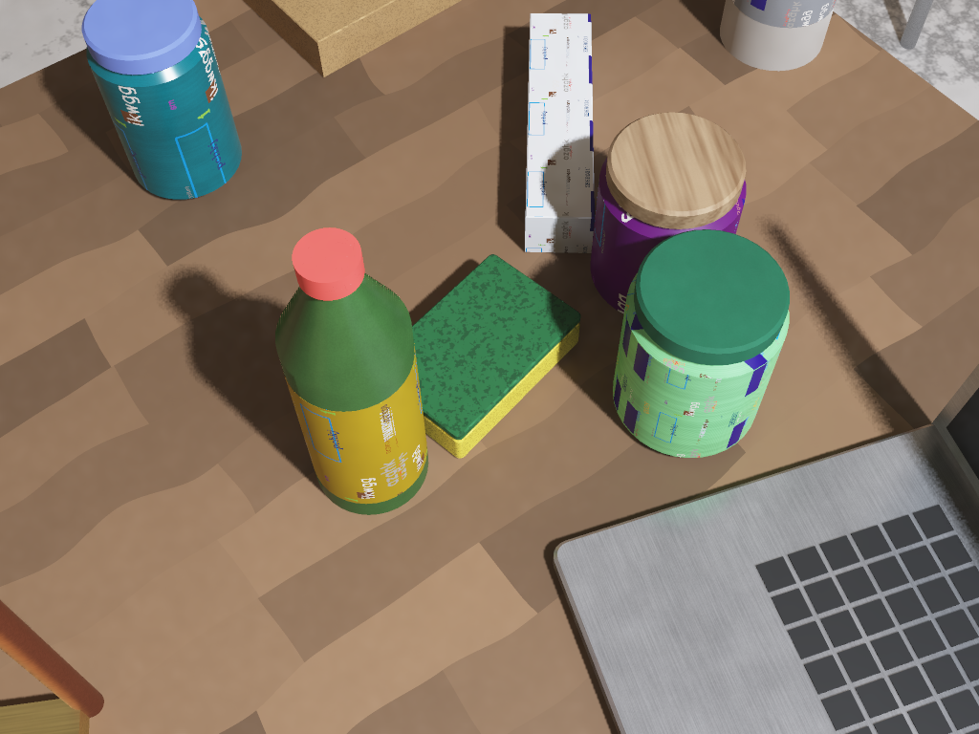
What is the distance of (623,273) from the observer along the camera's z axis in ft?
2.208

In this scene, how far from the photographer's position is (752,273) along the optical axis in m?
0.586

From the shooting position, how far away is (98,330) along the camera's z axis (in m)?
0.710

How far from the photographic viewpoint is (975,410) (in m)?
0.615

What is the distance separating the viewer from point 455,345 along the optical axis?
0.666 m

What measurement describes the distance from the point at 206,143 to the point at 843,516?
0.451m

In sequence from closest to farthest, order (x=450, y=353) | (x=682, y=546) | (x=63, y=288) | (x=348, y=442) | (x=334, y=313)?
(x=334, y=313) → (x=348, y=442) → (x=682, y=546) → (x=450, y=353) → (x=63, y=288)

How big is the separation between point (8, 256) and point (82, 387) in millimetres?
121

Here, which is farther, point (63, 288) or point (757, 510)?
point (63, 288)

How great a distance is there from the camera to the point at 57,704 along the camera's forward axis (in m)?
0.572

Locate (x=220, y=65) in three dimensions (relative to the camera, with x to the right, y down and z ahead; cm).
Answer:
(-19.7, -22.1, 83.2)

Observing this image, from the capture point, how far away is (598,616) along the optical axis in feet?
1.956

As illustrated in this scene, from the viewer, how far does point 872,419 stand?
670 millimetres

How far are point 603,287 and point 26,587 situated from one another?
37.5 cm

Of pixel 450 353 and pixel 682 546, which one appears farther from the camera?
pixel 450 353

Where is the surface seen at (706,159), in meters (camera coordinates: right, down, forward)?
(0.122, -0.117, 0.638)

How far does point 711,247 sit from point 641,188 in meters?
0.057
